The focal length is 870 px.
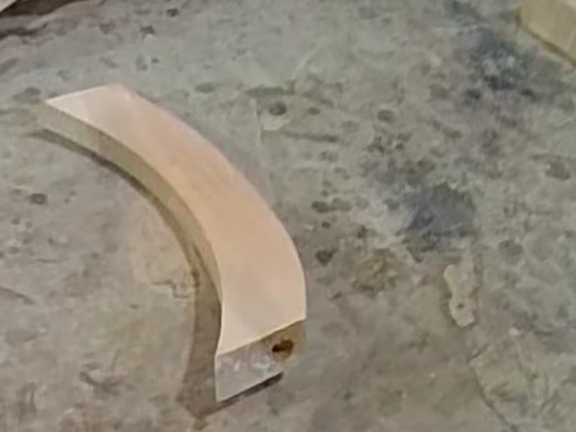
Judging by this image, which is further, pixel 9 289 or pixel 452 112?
pixel 452 112

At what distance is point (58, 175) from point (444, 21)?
1.460 feet

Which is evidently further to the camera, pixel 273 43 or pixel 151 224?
pixel 273 43

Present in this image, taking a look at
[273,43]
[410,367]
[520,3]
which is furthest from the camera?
[520,3]

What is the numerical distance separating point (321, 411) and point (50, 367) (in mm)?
168

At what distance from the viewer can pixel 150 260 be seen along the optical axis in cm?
60.7

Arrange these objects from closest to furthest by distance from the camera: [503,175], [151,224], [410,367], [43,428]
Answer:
[43,428], [410,367], [151,224], [503,175]

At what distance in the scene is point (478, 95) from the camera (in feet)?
2.647

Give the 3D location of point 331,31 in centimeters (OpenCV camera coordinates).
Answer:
(4.2, -18.0, 85.7)

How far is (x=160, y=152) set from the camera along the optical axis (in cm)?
64.2

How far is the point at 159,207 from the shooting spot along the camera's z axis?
650mm

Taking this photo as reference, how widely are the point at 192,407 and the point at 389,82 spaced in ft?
1.294

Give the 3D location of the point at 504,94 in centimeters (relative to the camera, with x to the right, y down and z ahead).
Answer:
(19.8, -11.1, 81.1)

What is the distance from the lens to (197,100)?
0.746 m

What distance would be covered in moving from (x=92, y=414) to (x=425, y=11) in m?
0.577

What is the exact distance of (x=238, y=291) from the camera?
1.759 feet

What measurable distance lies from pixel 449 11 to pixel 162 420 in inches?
22.87

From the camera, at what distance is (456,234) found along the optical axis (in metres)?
0.662

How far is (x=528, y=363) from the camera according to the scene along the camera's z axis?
1.894ft

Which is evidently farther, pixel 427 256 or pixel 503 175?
pixel 503 175

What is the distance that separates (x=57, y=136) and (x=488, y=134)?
1.188 ft

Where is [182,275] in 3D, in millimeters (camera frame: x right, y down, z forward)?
(-72, 41, 594)

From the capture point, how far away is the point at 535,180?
72.1 centimetres
